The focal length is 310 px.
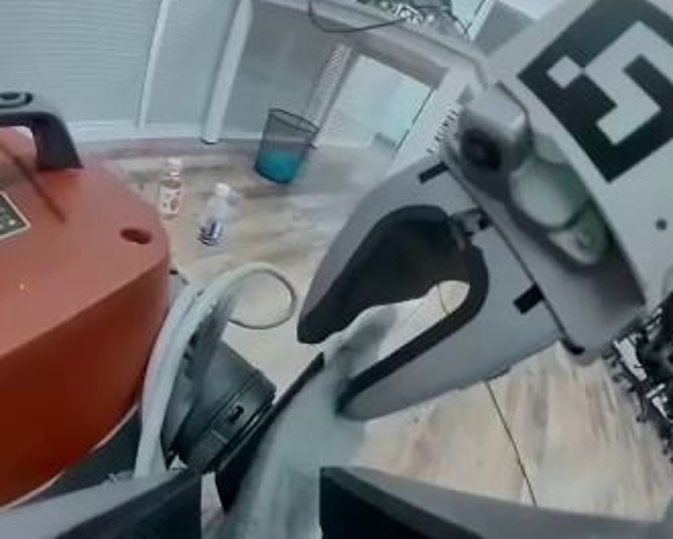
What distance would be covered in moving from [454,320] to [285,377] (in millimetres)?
561

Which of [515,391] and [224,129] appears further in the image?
[224,129]

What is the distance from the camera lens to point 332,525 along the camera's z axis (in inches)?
3.04

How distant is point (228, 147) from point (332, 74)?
911mm

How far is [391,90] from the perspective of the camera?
2.555 meters

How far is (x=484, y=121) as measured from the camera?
0.103 metres

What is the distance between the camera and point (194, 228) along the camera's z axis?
836mm

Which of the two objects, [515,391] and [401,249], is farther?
[515,391]

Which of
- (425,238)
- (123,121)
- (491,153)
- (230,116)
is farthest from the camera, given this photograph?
(230,116)

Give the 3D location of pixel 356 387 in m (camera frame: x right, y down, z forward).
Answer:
(0.011, 0.052, 0.132)

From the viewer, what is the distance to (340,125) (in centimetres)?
233.6

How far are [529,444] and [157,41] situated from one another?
6.441 ft

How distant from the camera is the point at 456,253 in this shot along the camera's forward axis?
0.158m

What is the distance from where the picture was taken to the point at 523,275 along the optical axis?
0.111 meters

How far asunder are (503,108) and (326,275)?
0.103 metres

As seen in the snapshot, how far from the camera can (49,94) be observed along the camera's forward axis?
72.6 centimetres

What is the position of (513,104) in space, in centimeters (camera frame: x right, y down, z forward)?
(6.3, -5.8, 10.1)

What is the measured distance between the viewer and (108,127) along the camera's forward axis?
3.251 ft

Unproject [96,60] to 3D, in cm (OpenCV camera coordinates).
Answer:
(-78.7, -79.8, 79.1)

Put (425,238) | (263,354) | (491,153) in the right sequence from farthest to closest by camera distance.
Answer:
(263,354) > (425,238) > (491,153)

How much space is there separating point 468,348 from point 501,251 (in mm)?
39

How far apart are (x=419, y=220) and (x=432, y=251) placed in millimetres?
25

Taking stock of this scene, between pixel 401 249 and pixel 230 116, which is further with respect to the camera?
pixel 230 116
